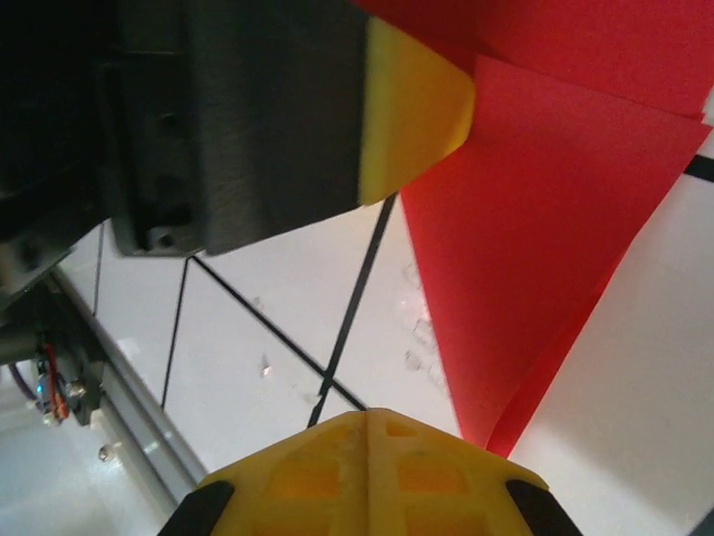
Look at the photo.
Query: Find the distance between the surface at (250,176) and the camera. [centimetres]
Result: It's about 8.5 cm away.
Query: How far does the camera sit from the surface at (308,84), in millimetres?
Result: Close to 79 mm.
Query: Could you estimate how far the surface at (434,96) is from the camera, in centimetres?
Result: Depth: 9.3 cm.
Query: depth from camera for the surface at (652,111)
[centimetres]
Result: I'd say 8.6 cm.
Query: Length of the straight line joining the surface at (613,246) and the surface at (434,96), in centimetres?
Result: The distance is about 5.0 cm.
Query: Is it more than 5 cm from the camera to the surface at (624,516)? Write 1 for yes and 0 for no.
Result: 1
